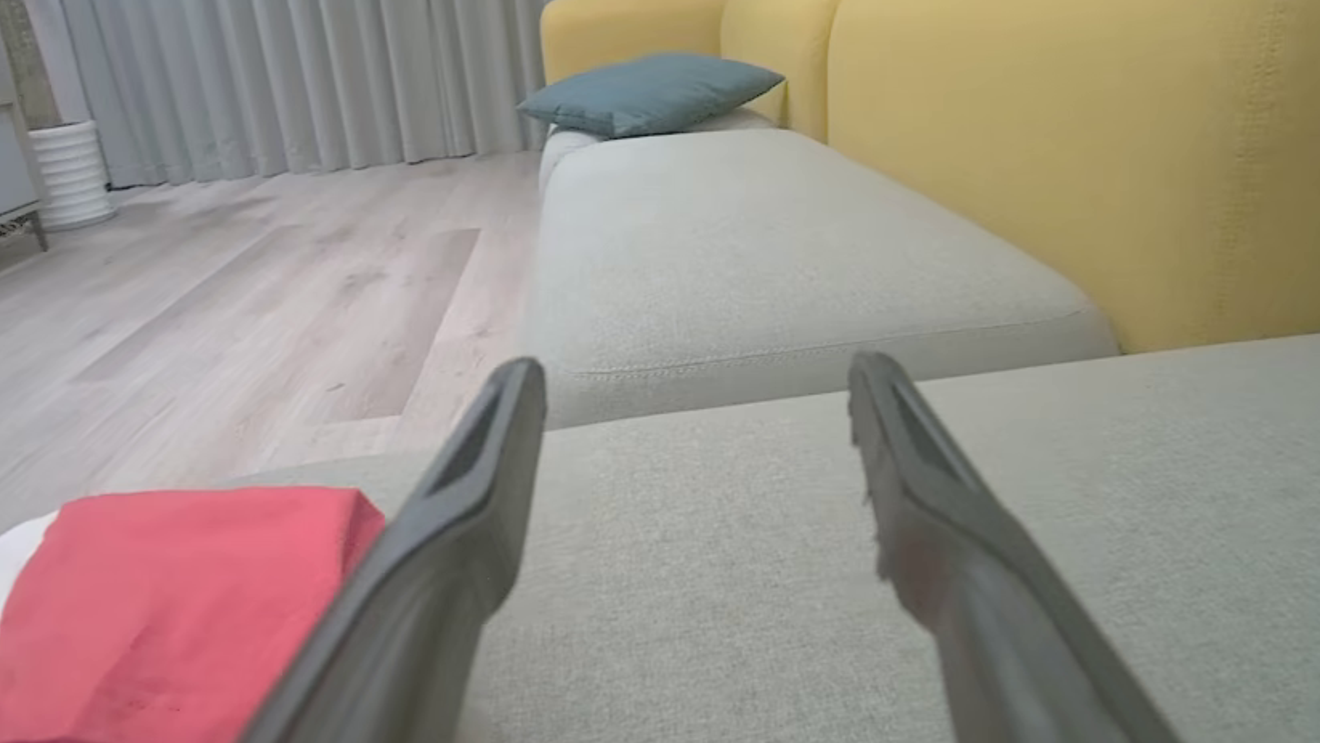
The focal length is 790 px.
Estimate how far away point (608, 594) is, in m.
0.346
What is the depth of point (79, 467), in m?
1.210
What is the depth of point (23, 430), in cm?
133.6
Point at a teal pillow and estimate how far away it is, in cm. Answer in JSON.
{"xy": [653, 95], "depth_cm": 170.9}
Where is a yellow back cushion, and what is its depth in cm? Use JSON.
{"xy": [1202, 98], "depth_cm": 64.7}
